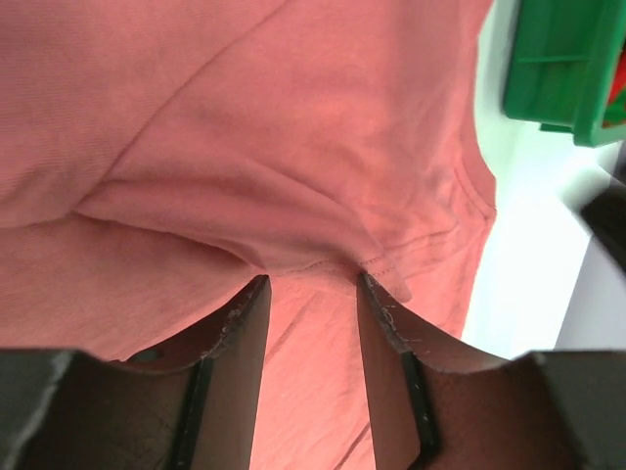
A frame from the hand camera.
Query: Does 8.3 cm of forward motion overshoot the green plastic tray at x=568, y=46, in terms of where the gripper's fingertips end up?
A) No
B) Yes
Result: A) No
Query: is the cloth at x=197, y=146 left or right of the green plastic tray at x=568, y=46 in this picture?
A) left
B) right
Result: A) left
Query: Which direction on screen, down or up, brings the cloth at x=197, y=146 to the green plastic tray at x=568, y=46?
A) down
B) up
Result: B) up
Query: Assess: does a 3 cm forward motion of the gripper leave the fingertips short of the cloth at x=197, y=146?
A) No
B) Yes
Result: A) No
